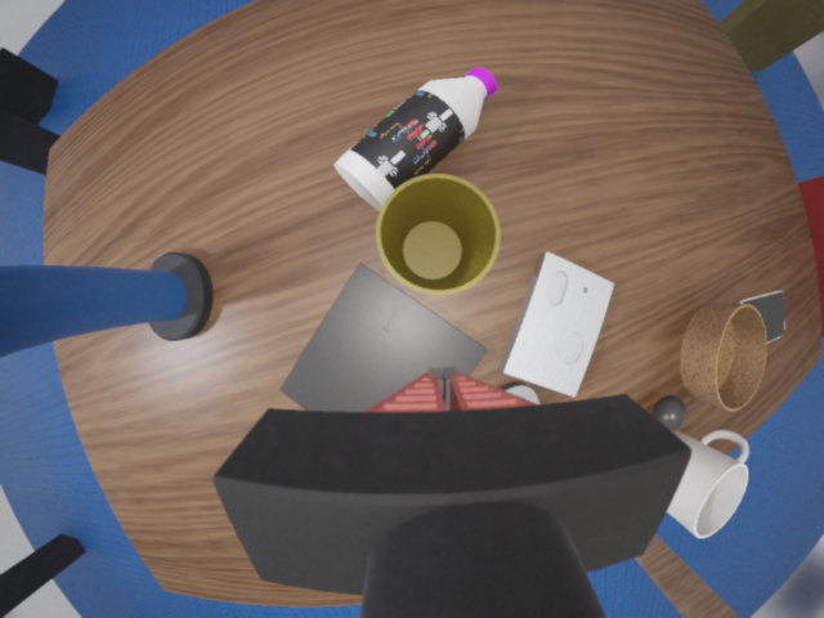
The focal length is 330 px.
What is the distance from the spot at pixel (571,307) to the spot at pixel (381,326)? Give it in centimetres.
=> 16.5 cm.
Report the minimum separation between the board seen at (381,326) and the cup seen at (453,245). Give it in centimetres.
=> 1.4 cm.
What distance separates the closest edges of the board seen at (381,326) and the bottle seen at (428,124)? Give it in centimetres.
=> 4.6 cm.
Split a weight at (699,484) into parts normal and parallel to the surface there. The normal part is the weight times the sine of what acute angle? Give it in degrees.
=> 0°.
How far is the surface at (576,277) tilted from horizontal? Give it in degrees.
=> 0°.
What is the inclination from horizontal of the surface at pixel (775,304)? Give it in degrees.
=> 0°.
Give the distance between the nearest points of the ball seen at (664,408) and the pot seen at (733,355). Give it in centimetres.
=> 2.6 cm.
